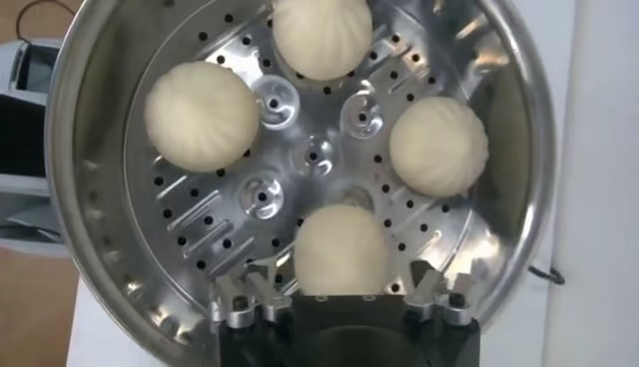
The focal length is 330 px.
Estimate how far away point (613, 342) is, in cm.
35.3
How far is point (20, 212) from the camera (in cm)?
82.8
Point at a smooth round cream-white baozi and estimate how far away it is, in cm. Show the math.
Location: (201, 113)
Endpoints: (161, 77), (240, 156)
Size in the image = √((240 - 161)² + (156 - 77)²) = 112 px
Real size ≈ 7.1 cm
Distance = focal length × real size / size in the image = 330 × 7.1 / 112 = 20.9 cm
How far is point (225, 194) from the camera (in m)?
0.248
